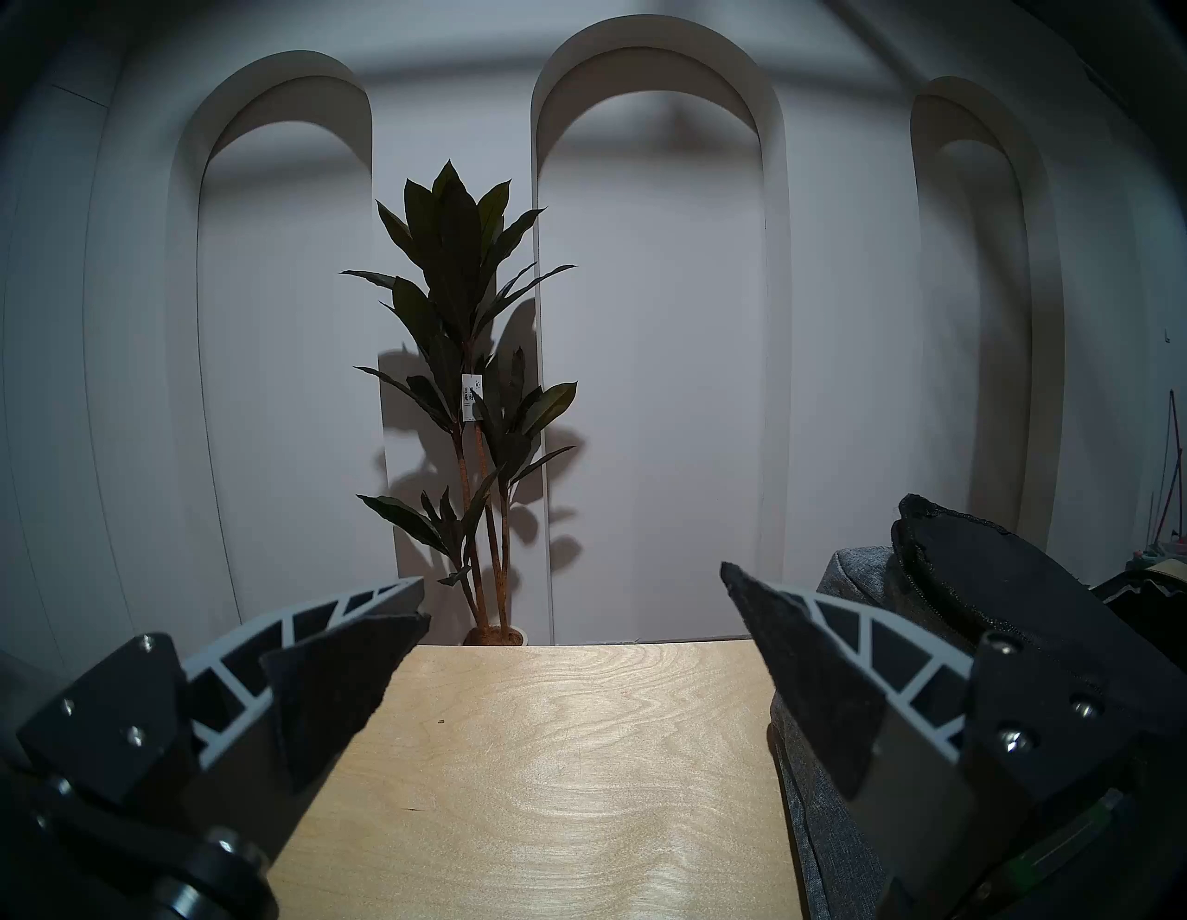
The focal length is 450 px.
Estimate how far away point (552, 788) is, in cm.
27.9
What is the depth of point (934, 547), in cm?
19.9
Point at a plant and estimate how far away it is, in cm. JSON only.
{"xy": [455, 238], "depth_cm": 101.6}
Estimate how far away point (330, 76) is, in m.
1.337
